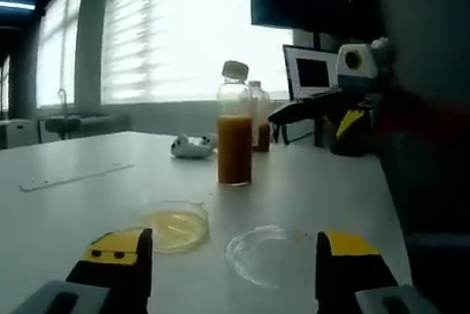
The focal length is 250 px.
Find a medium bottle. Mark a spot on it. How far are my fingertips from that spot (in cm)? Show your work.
Where the fingertips would meet: pixel (223, 224), depth ≈ 12.4 cm
Medium bottle: pixel (235, 93), depth ≈ 43.7 cm
Forward = object depth − fingertip depth = 43.7 − 12.4 = 31.3 cm
Right of the fingertips ≈ 1.5 cm
Down from the fingertips ≈ -11.6 cm
Total distance = √(forward² + right² + down²) = √(31.3² + 1.5² + (-11.6)²) = 33.4 cm
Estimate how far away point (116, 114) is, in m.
1.954
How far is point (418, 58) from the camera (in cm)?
89.8
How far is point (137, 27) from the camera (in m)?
1.818
